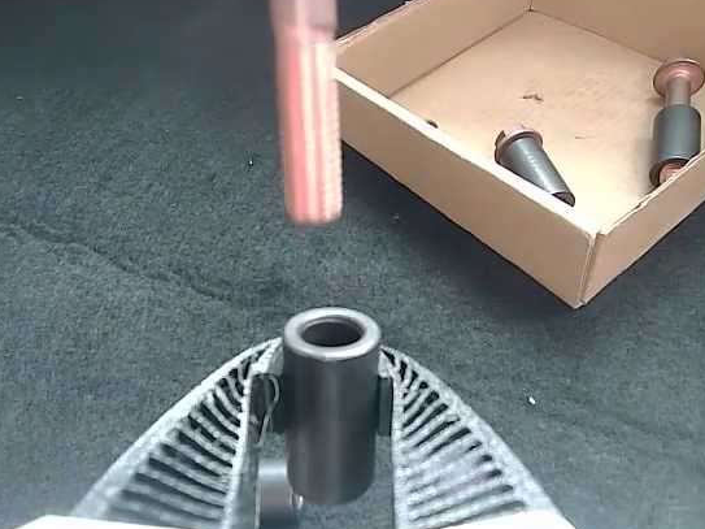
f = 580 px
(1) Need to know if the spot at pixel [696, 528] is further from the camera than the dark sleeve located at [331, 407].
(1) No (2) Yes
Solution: 2
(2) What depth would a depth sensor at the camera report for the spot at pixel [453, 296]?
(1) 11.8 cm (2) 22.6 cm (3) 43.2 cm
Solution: 2
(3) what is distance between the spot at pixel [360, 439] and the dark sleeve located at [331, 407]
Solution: 1.1 cm
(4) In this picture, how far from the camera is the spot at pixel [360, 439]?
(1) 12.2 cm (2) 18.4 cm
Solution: 1
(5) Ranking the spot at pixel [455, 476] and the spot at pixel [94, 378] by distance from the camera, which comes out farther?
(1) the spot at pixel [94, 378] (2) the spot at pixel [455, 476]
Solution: 1
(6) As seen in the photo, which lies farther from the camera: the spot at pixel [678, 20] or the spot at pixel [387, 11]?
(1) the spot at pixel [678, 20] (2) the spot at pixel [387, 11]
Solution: 2
